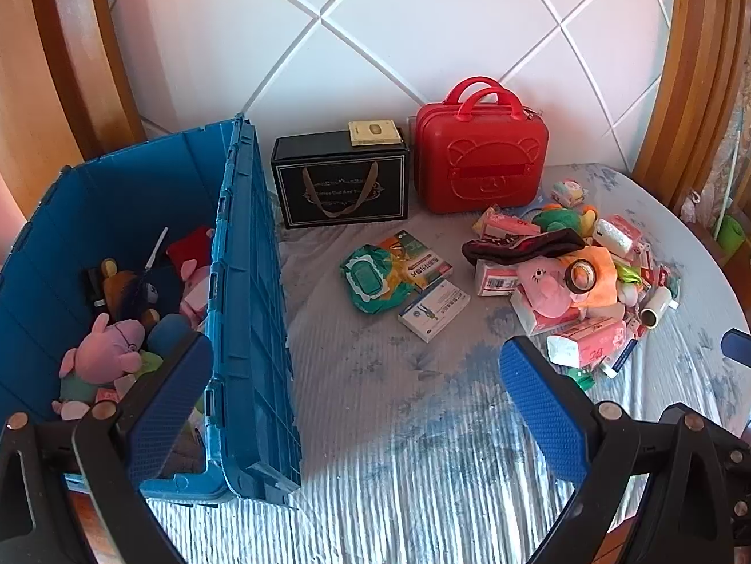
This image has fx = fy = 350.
If this photo were turned upside down, would the pink pig show up to the right or left of the green wipes pack? -> right
Should the photographer's focus distance for the green wipes pack be set nearer or farther compared with that for the pink pig? -> farther
Suppose the green wipes pack gets towed away from the pink pig. Which side of the green wipes pack is at the front, right or left? -> right
